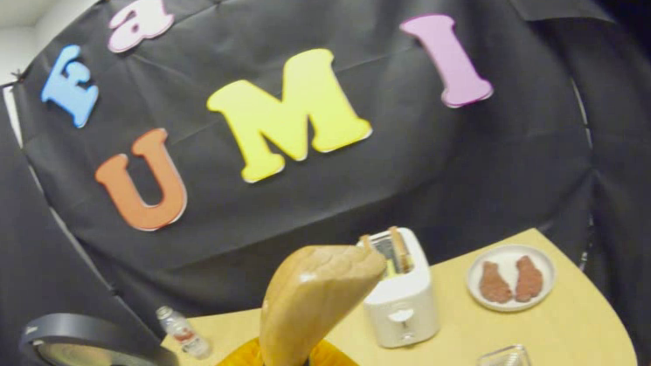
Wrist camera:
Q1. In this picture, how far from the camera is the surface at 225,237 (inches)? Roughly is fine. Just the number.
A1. 30

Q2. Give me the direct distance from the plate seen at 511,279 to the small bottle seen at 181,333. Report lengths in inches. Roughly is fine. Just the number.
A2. 30

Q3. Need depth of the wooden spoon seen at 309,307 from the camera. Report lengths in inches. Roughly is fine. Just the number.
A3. 3

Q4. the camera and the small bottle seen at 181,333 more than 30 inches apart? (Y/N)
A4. N.

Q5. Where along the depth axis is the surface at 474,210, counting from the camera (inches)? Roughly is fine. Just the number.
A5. 30

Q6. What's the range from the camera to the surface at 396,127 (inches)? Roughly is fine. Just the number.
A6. 28

